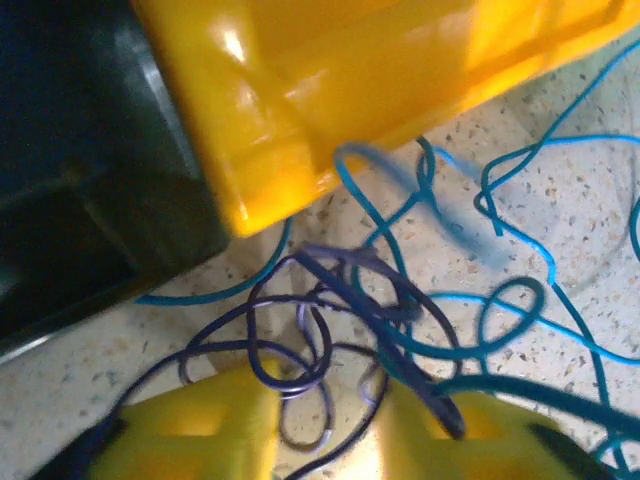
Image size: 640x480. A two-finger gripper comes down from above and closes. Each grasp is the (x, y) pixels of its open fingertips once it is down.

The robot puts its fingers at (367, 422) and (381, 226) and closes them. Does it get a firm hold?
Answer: Yes

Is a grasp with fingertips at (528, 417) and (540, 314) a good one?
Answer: No

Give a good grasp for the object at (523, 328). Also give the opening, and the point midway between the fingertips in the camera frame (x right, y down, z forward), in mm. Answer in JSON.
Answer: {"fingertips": [[407, 250], [409, 427]], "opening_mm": 44, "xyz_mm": [23, 25, 99]}

